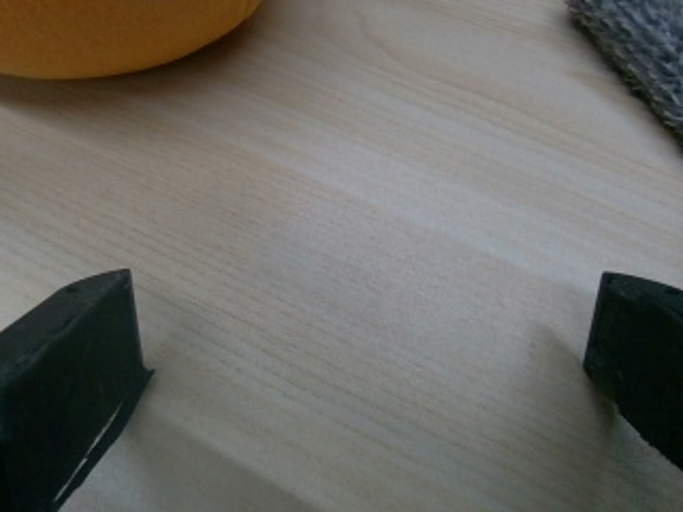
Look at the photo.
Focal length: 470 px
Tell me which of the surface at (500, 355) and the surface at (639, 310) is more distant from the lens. I think the surface at (500, 355).
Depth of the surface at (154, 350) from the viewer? Looks like 3.8 inches.
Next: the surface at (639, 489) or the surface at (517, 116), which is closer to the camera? It looks like the surface at (639, 489) is nearer.
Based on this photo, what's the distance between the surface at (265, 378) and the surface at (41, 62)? I get 3.6 inches.
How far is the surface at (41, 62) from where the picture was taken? The surface at (41, 62) sits about 4.2 inches away.
